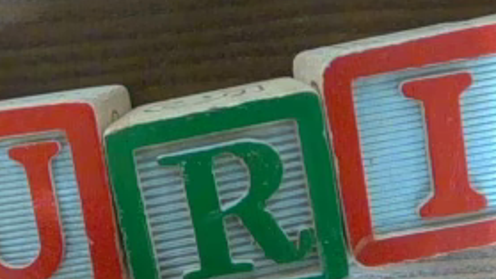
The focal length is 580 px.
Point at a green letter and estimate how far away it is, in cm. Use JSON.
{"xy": [255, 153], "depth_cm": 7.7}
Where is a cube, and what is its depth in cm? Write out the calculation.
Position in the image: (219, 164)
Opposite edges: (119, 219), (333, 175)
Apparent size = √((333 - 119)² + (219 - 175)²) = 218 px
Physical size ≈ 3.0 cm
Depth = focal length × physical size / apparent size = 580 × 3.0 / 218 = 8.0 cm
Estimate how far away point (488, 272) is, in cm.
11.3
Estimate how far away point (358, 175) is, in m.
0.08
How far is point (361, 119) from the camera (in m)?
0.08
